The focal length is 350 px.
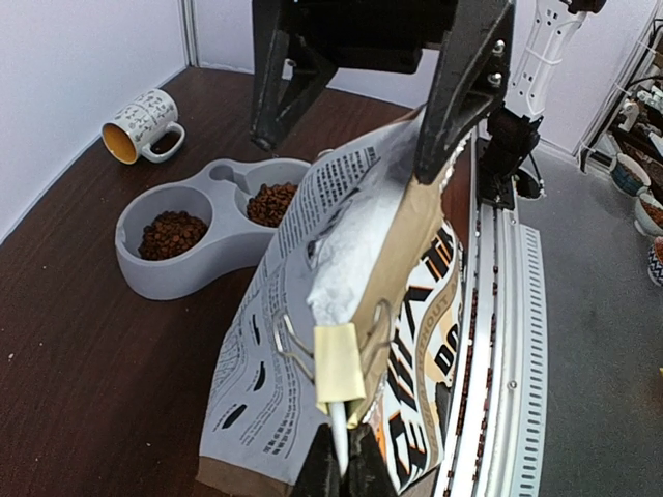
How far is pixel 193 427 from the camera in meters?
0.30

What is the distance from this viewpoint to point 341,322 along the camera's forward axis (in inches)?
4.01

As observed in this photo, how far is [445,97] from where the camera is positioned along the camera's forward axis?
10.9cm

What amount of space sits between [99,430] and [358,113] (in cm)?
67.5

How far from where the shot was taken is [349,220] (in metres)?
0.12

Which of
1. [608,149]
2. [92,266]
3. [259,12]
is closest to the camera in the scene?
[259,12]

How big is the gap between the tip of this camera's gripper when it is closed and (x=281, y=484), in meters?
0.03

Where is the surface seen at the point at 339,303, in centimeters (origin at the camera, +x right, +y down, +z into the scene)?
(0.0, 1.3, 10.5)

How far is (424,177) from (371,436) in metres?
0.09

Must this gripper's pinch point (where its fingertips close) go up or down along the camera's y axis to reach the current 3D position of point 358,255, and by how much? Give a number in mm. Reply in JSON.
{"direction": "up", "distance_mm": 54}

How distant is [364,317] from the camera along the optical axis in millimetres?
108

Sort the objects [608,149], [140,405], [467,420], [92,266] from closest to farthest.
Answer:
1. [140,405]
2. [467,420]
3. [92,266]
4. [608,149]

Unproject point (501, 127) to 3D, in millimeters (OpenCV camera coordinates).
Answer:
(256, -209, 487)

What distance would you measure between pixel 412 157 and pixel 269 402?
0.12 m

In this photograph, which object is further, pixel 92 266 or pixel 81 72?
pixel 81 72

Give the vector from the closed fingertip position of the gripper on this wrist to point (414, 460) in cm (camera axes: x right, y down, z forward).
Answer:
(3.2, 3.7, 4.4)

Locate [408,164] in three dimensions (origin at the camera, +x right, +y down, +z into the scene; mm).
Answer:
(29, -41, 145)

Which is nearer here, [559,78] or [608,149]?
[559,78]

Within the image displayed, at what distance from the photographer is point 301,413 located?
12.4cm

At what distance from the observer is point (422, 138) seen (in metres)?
0.12

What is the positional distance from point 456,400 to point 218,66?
0.89 m

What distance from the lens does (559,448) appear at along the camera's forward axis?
0.32 m

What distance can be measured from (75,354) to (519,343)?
550 mm

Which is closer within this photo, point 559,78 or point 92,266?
point 92,266

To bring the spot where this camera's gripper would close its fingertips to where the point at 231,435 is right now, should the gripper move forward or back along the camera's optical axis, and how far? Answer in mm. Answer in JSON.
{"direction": "forward", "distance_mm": 43}

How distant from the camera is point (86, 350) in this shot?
0.33m

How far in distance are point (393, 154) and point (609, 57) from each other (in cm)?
73.6
